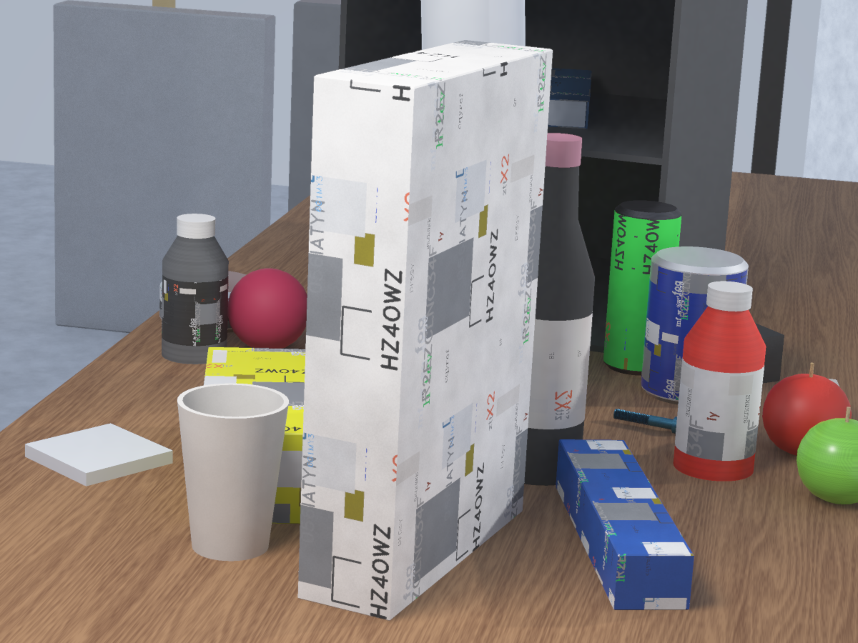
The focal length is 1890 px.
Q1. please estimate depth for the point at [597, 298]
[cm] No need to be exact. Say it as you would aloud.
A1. One hundred seventy-two centimetres

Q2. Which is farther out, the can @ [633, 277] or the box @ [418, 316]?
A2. The can

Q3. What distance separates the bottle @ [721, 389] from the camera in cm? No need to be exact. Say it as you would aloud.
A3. One hundred twenty-seven centimetres

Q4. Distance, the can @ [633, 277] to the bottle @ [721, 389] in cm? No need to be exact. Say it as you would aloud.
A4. Twenty-four centimetres

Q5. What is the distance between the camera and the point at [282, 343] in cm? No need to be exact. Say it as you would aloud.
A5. One hundred fifty-two centimetres

